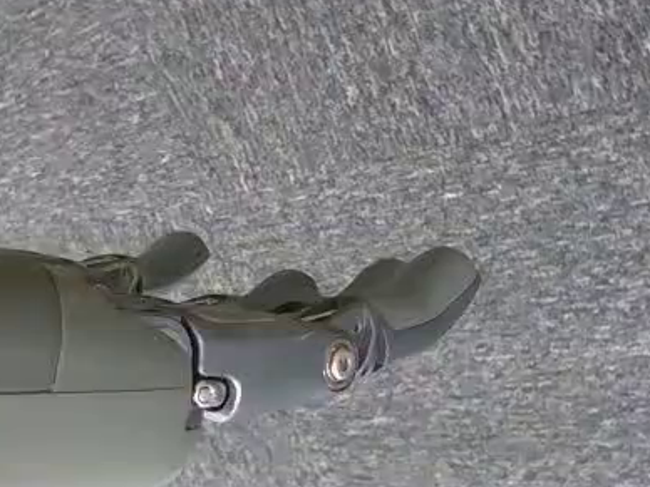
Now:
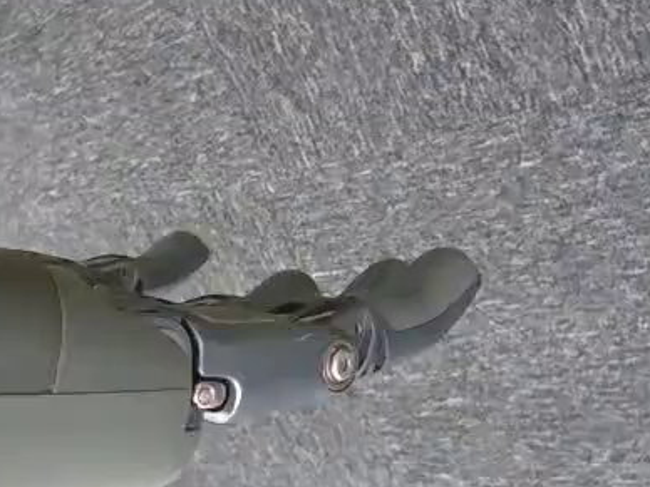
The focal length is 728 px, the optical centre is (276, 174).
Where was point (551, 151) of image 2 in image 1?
[473, 184]
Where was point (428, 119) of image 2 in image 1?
[359, 150]
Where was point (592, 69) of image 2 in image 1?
[510, 109]
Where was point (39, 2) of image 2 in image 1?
out of view
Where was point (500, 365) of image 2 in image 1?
[423, 387]
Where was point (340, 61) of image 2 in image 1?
[279, 90]
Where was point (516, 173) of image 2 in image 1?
[441, 203]
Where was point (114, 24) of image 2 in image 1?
[61, 43]
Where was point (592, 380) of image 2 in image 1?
[507, 402]
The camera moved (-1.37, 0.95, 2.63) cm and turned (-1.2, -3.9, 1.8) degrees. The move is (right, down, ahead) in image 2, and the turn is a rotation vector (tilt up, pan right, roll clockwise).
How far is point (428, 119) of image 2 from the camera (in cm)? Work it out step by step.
Same point in image 1: (359, 150)
Lens distortion: small
Without the rotation = (359, 150) rotated by (1.2, 3.9, -1.8) degrees = (409, 131)
Shift in x = 409 − 428 = -19 px
Pixels from centre = 409 − 276 = 133 px
Depth = (focal length × move right − pixels from centre × move ahead) / shift = (728 × (-1.37) − 133 × 2.63) / (-19) = (-997.36 − 349.79) / (-19) = -1347.15 / (-19) = 70.9 cm
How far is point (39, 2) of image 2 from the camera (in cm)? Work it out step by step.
Same point in image 1: out of view, so can't triangulate
Estimated depth ≈ 93.3 cm
